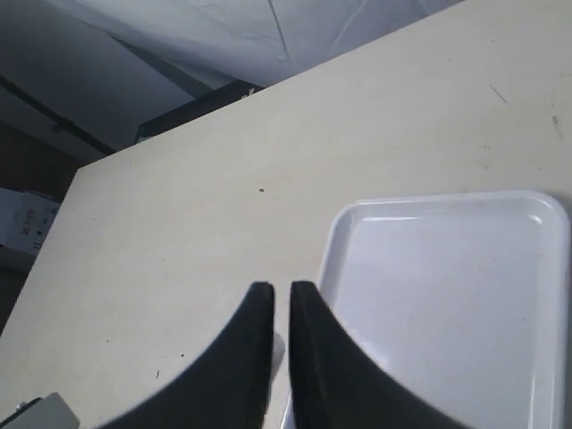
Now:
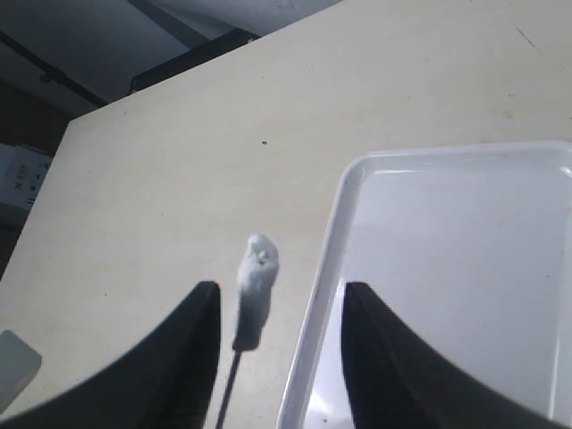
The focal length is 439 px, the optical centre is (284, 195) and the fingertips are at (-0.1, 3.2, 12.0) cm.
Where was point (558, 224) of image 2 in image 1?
[531, 270]
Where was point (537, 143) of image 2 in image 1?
[510, 193]
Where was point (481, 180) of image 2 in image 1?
[461, 228]
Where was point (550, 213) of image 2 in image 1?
[524, 259]
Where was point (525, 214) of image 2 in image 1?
[501, 260]
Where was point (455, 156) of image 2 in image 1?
[437, 204]
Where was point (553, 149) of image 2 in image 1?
[525, 199]
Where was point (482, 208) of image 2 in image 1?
[462, 254]
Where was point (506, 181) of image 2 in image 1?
[483, 229]
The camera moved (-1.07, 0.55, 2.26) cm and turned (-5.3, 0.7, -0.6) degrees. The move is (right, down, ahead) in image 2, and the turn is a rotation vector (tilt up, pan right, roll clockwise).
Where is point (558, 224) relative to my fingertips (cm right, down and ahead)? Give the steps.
Match in image 1: (531, 270)
Lens distortion: small
Without the rotation = (531, 270) rotated by (5.3, -0.7, 0.6) degrees = (521, 231)
Disparity in x = 521 - 558 = -37 px
Pixels from centre = 521 - 284 = 237 px
Depth = (focal length × move right - pixels from centre × move ahead) / disparity = (439 × (-1.07) - 237 × 2.26) / (-37) = (-469.73 - 535.62) / (-37) = -1005.35 / (-37) = 27.2 cm
Right of the camera ≈ 16.7 cm
Down from the camera ≈ 1.8 cm
From the fingertips = (right, down, depth) - fingertips = (16.7, 1.8, 27.2) - (-0.1, 3.2, 12.0) = (16.8, -1.4, 15.2) cm
Between the fingers? no
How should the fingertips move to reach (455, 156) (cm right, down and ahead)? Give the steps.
Match in image 1: (437, 204)
Lens distortion: small
Without the rotation = (437, 204) rotated by (5.3, -0.7, 0.6) degrees = (431, 165)
Disparity in x = 431 - 455 = -24 px
Pixels from centre = 431 - 284 = 147 px
Depth = (focal length × move right - pixels from centre × move ahead) / disparity = (439 × (-1.07) - 147 × 2.26) / (-24) = (-469.73 - 332.22) / (-24) = -801.95 / (-24) = 33.4 cm
Right of the camera = (x - centre x) × depth / focal length = (455 - 284) × 33.4 / 439 = 13.0 cm
Down from the camera = (y - centre y) × depth / focal length = (156 - 195) × 33.4 / 439 = -3.0 cm
From the fingertips = (right, down, depth) - fingertips = (13.0, -3.0, 33.4) - (-0.1, 3.2, 12.0) = (13.1, -6.2, 21.4) cm
Between the fingers? no
